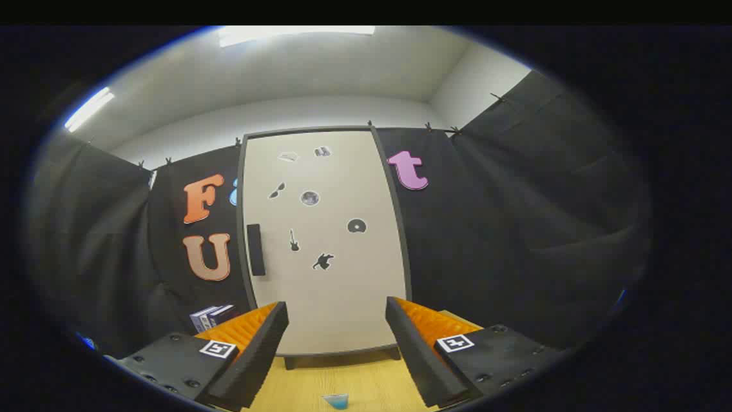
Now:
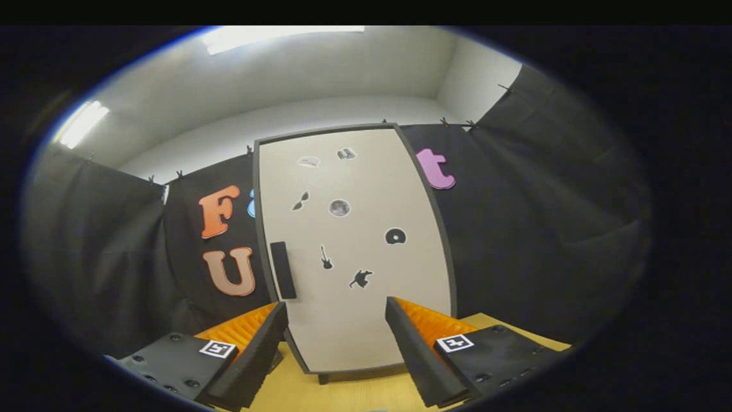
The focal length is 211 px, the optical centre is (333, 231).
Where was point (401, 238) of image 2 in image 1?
[361, 228]
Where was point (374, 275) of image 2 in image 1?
[335, 259]
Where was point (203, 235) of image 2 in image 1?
[185, 220]
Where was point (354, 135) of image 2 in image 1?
[333, 135]
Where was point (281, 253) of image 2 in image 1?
[255, 235]
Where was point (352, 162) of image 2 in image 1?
[327, 159]
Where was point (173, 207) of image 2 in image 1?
[158, 192]
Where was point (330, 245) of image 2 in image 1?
[298, 230]
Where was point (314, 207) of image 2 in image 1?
[288, 197]
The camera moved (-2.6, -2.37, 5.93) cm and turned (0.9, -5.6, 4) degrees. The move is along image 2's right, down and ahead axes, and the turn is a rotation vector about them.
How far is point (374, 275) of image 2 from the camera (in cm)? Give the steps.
Match in image 1: (335, 259)
Lens distortion: too large to triangulate
Estimated depth ~ 41.9 cm
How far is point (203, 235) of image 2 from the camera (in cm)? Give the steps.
Match in image 1: (185, 220)
Lens distortion: too large to triangulate
Estimated depth ~ 101.8 cm
